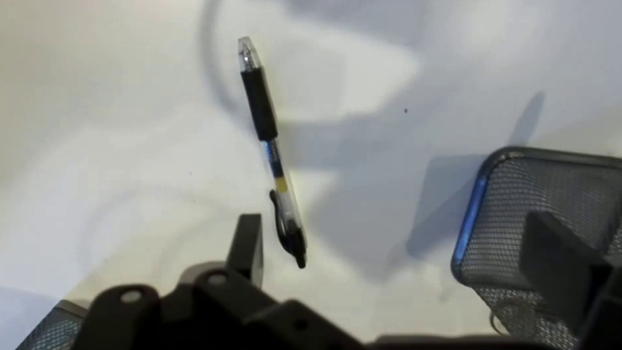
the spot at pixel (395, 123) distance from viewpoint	0.272 metres
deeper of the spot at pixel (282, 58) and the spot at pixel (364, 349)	the spot at pixel (282, 58)
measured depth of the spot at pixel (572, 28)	0.255 metres
